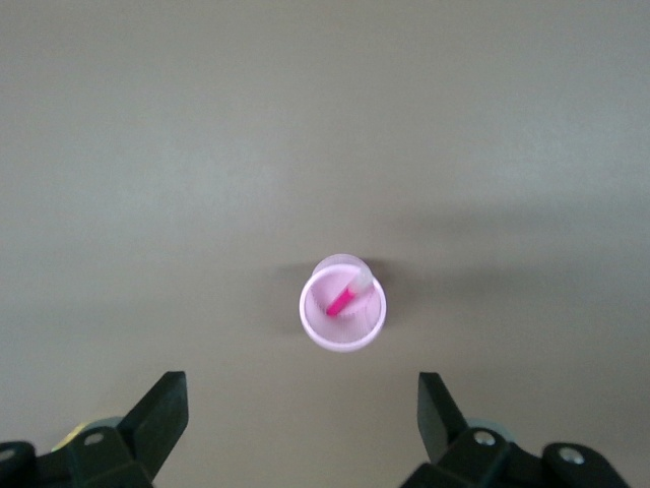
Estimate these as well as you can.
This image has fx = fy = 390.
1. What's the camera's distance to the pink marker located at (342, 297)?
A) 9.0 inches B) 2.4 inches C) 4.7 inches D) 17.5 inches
D) 17.5 inches
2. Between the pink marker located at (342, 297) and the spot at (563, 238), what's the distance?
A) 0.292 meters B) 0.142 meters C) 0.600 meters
A) 0.292 meters
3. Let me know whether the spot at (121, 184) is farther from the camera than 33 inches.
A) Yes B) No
B) No
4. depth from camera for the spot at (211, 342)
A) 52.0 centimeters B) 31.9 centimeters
A) 52.0 centimeters
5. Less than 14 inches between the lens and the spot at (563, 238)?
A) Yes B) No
B) No
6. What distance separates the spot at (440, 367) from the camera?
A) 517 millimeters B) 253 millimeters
A) 517 millimeters
